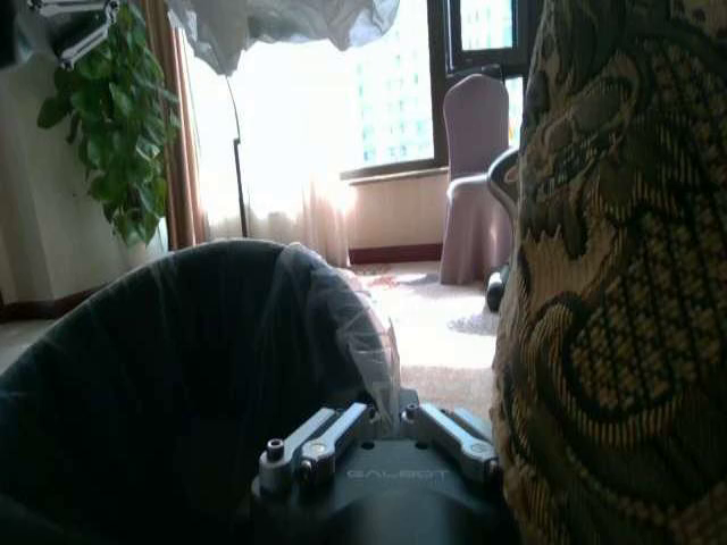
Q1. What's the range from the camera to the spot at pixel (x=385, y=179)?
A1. 2.68 metres

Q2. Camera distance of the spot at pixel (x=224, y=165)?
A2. 3.07 metres

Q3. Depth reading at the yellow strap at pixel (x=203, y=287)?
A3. not in view

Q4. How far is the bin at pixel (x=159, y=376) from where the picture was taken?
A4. 0.23 metres

